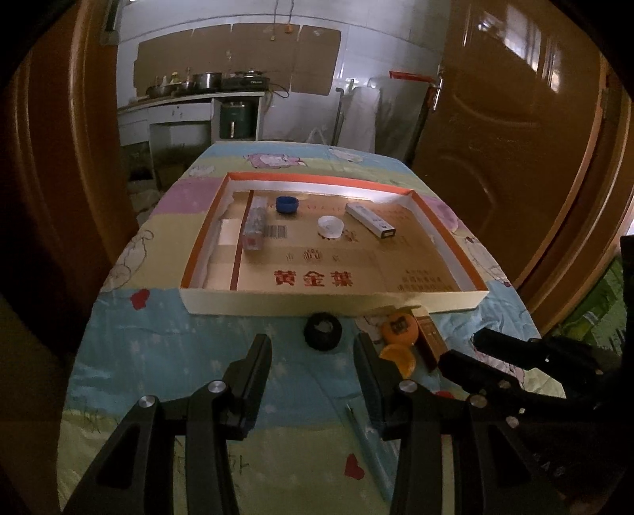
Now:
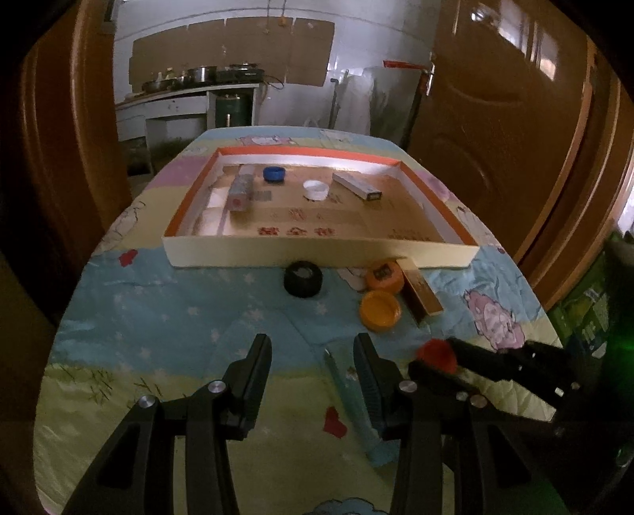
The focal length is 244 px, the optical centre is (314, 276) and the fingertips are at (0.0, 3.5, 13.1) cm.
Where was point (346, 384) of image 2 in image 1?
[366, 436]
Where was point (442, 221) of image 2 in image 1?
[452, 258]
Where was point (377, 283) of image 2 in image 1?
[394, 336]
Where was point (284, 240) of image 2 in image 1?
[304, 293]
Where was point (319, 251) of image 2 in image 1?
[338, 303]
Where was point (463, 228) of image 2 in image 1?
[472, 265]
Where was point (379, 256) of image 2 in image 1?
[395, 306]
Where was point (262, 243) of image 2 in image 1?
[282, 296]
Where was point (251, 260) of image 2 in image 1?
[271, 311]
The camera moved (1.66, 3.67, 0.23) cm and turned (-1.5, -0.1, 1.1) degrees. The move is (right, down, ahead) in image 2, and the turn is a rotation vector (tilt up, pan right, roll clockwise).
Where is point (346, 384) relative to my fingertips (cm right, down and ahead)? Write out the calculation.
Same point in image 1: (366, 436)
Lens distortion: too large to triangulate
Depth ≈ 12.9 cm
Right of the camera ≈ 1.9 cm
Down from the camera ≈ 6.2 cm
From the fingertips = (right, down, depth) − fingertips = (1.9, 6.2, 12.9) − (0.0, 3.5, 13.1) = (1.9, 2.7, -0.2) cm
Would closing now pinch that exact spot? no
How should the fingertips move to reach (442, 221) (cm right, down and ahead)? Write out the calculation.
Same point in image 1: (452, 258)
Lens distortion: too large to triangulate
Depth ≈ 27.1 cm
Right of the camera ≈ 16.0 cm
Down from the camera ≈ -6.9 cm
From the fingertips = (right, down, depth) − fingertips = (16.0, -6.9, 27.1) − (0.0, 3.5, 13.1) = (16.0, -10.4, 14.0) cm
Would closing now pinch that exact spot? no
